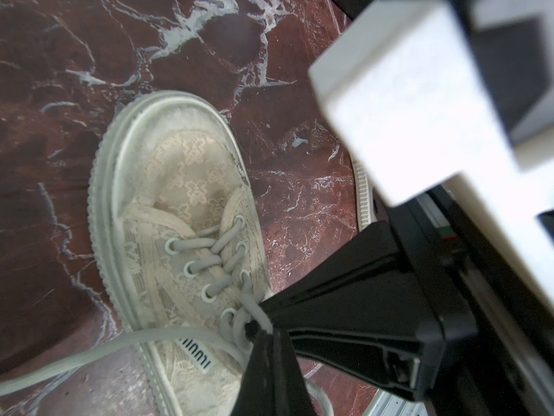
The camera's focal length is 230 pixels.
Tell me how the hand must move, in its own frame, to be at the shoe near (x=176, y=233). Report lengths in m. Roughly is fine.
left 0.05, up 0.02, forward 0.04
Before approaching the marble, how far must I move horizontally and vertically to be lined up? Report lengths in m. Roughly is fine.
left 0.14, up 0.10
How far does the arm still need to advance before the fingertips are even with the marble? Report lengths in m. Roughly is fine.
0.10
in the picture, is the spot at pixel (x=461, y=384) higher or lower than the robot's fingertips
lower
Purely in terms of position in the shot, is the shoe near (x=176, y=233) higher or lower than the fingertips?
higher
